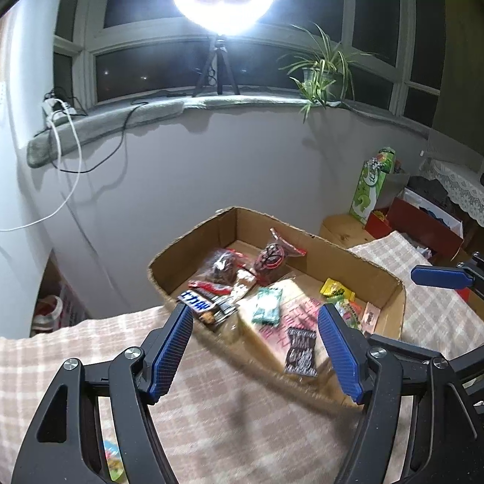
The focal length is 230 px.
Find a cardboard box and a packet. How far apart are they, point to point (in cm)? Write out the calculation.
Cardboard box: at (244, 229), depth ≈ 33.1 cm
Packet: at (269, 266), depth ≈ 26.6 cm
Difference in the image plane ≈ 5.8 cm
Depth difference = 33.1 − 26.6 = 6.5 cm
Straight-line distance = √(difference in the image plane² + depth difference²) = √(5.8² + 6.5²) = 8.7 cm
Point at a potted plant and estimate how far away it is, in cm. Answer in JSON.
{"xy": [327, 73], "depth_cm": 45.8}
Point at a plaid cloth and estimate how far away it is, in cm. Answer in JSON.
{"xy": [223, 427], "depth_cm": 15.9}
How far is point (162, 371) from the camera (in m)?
0.071
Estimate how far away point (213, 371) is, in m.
0.202
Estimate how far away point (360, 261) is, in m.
0.252
